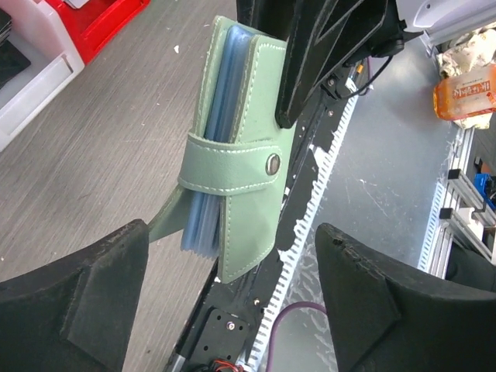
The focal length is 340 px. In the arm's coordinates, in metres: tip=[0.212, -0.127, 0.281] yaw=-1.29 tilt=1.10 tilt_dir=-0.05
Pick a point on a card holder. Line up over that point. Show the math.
Card holder: pixel (235, 170)
Where the gripper would land: (230, 228)
Error right in the picture ≈ -0.011 m
Error up in the picture ≈ 0.022 m
Picture right, in the arm's axes = (cos(yaw), sin(yaw)) = (cos(-1.29), sin(-1.29)) = (0.277, -0.961)
Picture up, in the arm's axes = (-sin(yaw), cos(yaw)) = (0.961, 0.277)
Move = error right × picture right + error up × picture up = -0.011 × (0.277, -0.961) + 0.022 × (0.961, 0.277) = (0.018, 0.017) m
Target = tip + move = (0.212, -0.127) + (0.018, 0.017) = (0.230, -0.110) m
Distance to move = √(0.018² + 0.017²) = 0.025 m
Lined up already (within 0.02 m)? 0.025 ≥ 0.02, so no
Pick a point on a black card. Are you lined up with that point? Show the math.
Black card: pixel (7, 62)
Where the gripper would land: (230, 228)
Error right in the picture ≈ -0.100 m
Error up in the picture ≈ 0.164 m
Picture right, in the arm's axes = (cos(yaw), sin(yaw)) = (cos(-1.29), sin(-1.29)) = (0.277, -0.961)
Picture up, in the arm's axes = (-sin(yaw), cos(yaw)) = (0.961, 0.277)
Move = error right × picture right + error up × picture up = -0.100 × (0.277, -0.961) + 0.164 × (0.961, 0.277) = (0.130, 0.142) m
Target = tip + move = (0.212, -0.127) + (0.130, 0.142) = (0.342, 0.015) m
Distance to move = √(0.130² + 0.142²) = 0.193 m
Lined up (within 0.02 m)? 0.193 ≥ 0.02, so no
